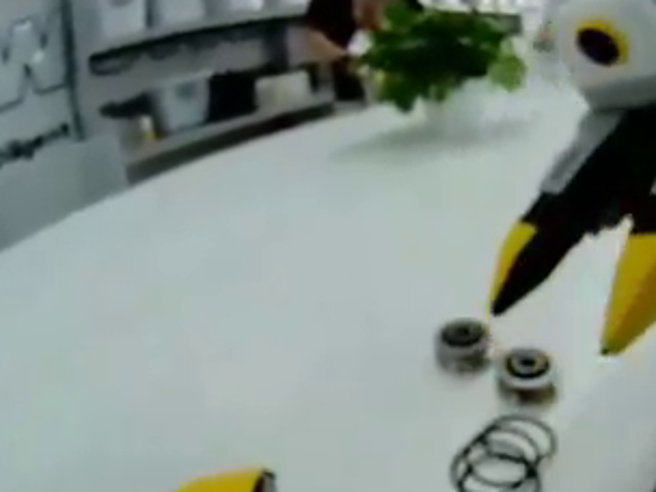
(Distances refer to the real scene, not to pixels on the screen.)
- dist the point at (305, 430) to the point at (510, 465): 13 centimetres
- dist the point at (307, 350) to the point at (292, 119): 278 centimetres
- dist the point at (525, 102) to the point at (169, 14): 168 centimetres
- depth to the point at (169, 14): 192 centimetres
